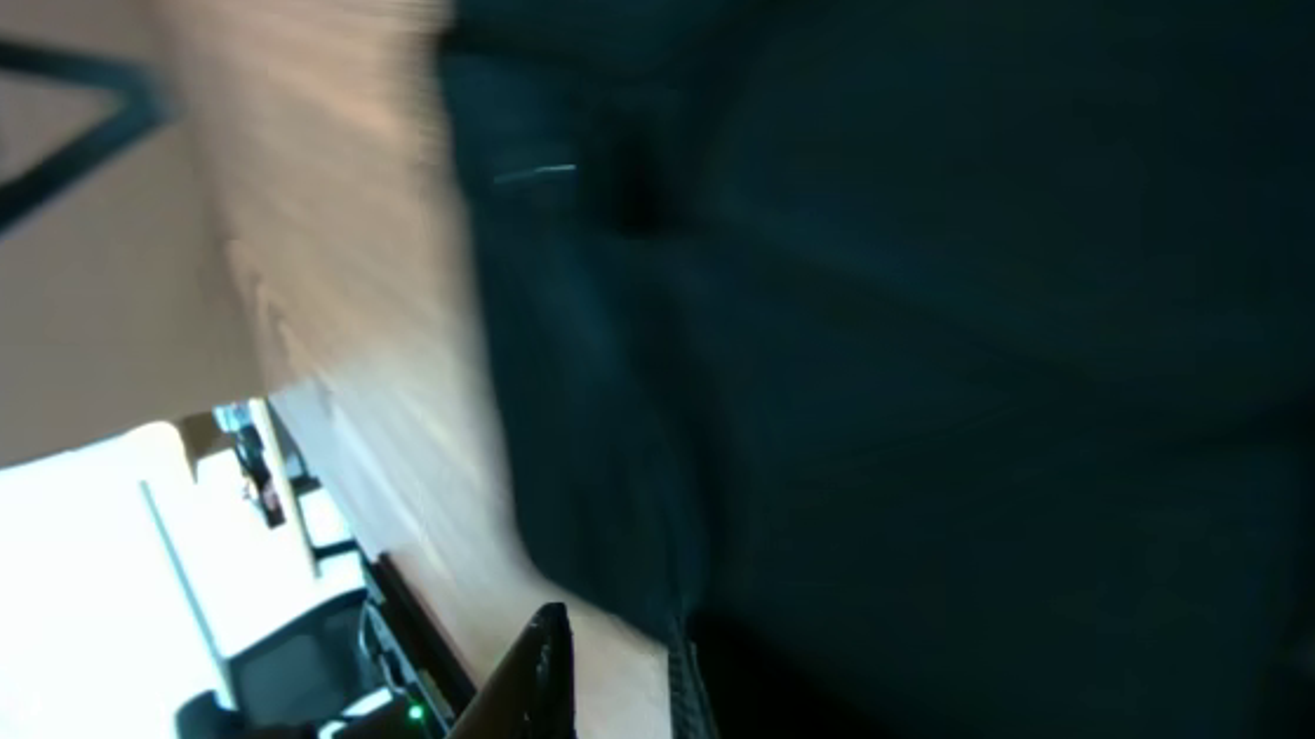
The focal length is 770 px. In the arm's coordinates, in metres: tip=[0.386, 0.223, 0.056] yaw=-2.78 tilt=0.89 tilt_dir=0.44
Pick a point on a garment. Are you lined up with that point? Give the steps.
Garment: pixel (935, 201)
Going straight down, the gripper lands at: (936, 451)
Gap right in the image ≈ -0.008 m
Gap up in the image ≈ 0.043 m
Image right, in the arm's axes = (cos(yaw), sin(yaw)) = (cos(-2.78), sin(-2.78)) = (-0.935, -0.354)
Image up, in the arm's axes = (-sin(yaw), cos(yaw)) = (0.354, -0.935)
Move = gap right × image right + gap up × image up = -0.008 × (-0.935, -0.354) + 0.043 × (0.354, -0.935) = (0.023, -0.037) m
Goal = tip + move = (0.386, 0.223) + (0.023, -0.037) = (0.409, 0.186) m
Distance to move = √(0.023² + (-0.037)²) = 0.044 m
Lined up (within 0.02 m)? 0.044 ≥ 0.02, so no
